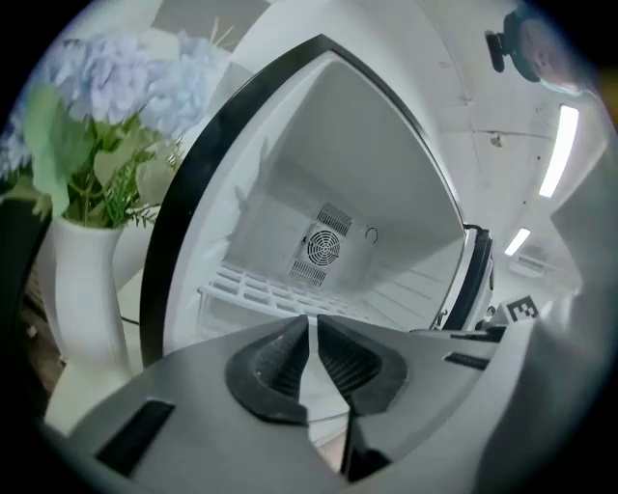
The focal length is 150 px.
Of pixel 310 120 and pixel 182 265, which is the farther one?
pixel 310 120

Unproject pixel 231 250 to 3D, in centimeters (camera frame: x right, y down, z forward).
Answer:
(-15.2, 1.0, 26.3)

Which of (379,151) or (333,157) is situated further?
(333,157)

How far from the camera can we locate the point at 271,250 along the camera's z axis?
0.957 feet

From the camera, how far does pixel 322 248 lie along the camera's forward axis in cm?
32.4

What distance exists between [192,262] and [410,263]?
38.0cm

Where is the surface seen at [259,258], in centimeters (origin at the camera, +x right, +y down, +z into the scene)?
(-10.2, 2.6, 28.6)

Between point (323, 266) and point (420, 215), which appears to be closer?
point (420, 215)

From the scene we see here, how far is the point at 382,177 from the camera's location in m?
0.20

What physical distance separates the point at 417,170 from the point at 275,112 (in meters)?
0.18

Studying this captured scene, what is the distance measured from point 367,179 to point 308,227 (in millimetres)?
149

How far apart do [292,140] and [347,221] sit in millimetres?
212

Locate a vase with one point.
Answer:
(82, 280)

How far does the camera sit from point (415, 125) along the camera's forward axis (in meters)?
0.11

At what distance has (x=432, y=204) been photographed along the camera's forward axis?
0.19 m

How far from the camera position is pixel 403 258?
0.32 metres

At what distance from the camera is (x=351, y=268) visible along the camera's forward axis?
37.1cm

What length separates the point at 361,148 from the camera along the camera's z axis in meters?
0.17
